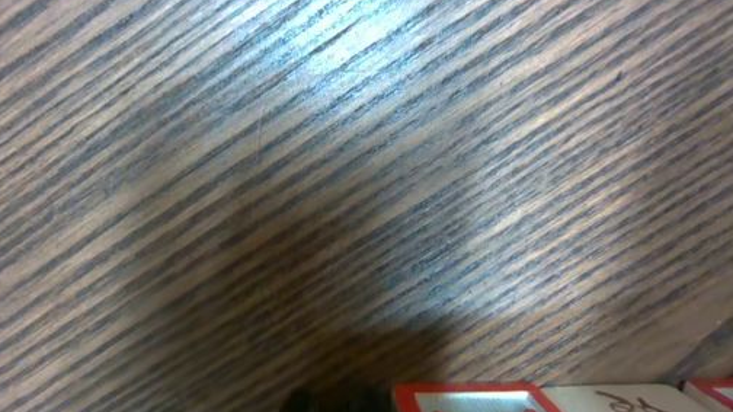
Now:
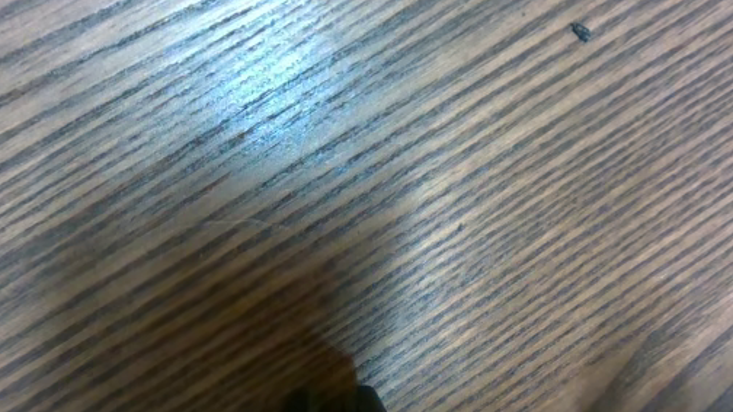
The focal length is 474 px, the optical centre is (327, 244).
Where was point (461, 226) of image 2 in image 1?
[621, 75]
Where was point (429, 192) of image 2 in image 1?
[585, 36]
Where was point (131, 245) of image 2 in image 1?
[260, 101]
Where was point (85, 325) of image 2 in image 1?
[216, 185]
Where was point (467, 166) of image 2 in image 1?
[632, 2]
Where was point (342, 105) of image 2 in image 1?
out of view
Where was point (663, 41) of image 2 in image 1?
out of view
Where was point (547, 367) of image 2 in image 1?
[713, 242]
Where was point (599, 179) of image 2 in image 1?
out of view
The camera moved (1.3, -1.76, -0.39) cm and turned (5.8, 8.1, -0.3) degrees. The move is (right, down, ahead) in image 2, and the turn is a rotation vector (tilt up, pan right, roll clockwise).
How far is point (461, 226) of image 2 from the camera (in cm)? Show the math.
In image 1: (621, 75)
Lens distortion: small
With the camera's turn undone = (621, 75) rotated by (-5.8, -8.1, 0.3) degrees = (529, 138)
Parallax in y = 138 − 226 = -88 px
Pixels from centre = 138 − 244 = -106 px
Depth = (focal length × move down − pixels from centre × move ahead) ÷ parallax = (474 × (-1.76) − (-106) × (-0.39)) ÷ (-88) = (-834.24 − 41.34) ÷ (-88) = -875.58 ÷ (-88) = 9.9 cm
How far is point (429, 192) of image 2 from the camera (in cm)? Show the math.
In image 1: (585, 36)
Lens distortion: small
With the camera's turn undone = (585, 36) rotated by (-5.8, -8.1, 0.3) degrees = (497, 103)
Parallax in y = 103 − 192 = -89 px
Pixels from centre = 103 − 244 = -141 px
Depth = (focal length × move down − pixels from centre × move ahead) ÷ parallax = (474 × (-1.76) − (-141) × (-0.39)) ÷ (-89) = (-834.24 − 54.99) ÷ (-89) = -889.23 ÷ (-89) = 10.0 cm
